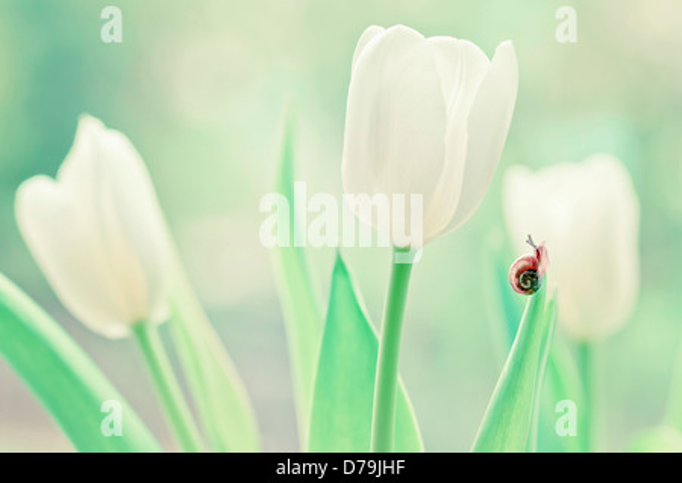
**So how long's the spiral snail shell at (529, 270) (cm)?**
1.4 centimeters

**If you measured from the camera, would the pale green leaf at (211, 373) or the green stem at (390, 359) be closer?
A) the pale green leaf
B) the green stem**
B)

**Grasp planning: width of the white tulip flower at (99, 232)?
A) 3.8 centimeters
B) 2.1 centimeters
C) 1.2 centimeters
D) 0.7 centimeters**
A)

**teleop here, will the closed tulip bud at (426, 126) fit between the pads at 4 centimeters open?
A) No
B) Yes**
A)

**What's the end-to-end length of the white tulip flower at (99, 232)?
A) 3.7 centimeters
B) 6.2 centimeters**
B)

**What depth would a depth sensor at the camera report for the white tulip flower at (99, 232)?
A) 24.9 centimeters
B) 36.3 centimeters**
B)

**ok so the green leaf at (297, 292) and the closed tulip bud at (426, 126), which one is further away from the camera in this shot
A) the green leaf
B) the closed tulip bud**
A)

